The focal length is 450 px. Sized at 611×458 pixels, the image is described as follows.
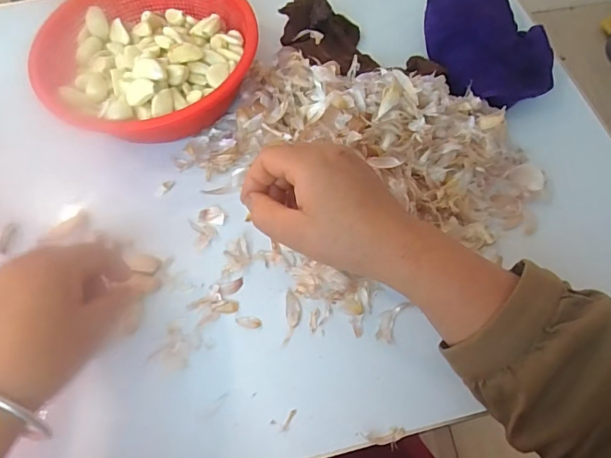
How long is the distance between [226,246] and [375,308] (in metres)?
0.142

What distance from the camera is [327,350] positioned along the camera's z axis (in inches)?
14.09

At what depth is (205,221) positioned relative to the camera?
420 millimetres

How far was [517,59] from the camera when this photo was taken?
16.30 inches

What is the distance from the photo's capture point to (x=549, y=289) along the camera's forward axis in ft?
0.895

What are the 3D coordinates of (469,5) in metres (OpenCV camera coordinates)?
(0.161, -0.220, 0.429)

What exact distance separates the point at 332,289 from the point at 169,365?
142mm

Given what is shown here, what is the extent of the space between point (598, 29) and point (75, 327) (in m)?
1.608

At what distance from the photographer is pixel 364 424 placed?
330mm

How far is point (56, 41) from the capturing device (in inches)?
18.02

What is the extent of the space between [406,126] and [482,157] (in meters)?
0.075

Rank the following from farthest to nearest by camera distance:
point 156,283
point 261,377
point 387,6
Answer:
point 387,6 → point 156,283 → point 261,377

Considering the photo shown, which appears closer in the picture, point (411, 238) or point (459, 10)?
point (411, 238)

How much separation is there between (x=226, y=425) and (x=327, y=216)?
178 mm

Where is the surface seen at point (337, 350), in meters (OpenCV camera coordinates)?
(0.026, 0.097, 0.357)

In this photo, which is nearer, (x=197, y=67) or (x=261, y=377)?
(x=261, y=377)

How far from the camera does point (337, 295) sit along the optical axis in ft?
1.227

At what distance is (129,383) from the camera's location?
0.357m

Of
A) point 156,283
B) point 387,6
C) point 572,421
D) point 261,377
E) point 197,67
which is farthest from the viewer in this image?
point 387,6

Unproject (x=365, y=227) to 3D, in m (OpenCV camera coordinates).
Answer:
(0.038, -0.001, 0.278)

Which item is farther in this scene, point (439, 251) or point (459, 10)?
point (459, 10)

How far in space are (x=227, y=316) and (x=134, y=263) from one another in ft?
0.312

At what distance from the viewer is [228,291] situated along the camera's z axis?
38.7 centimetres
